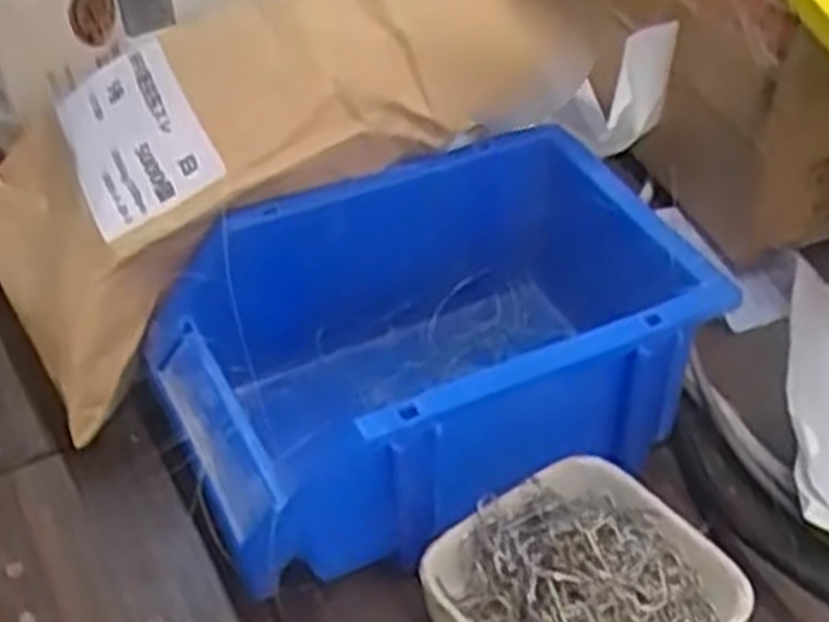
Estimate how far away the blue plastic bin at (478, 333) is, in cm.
41.3
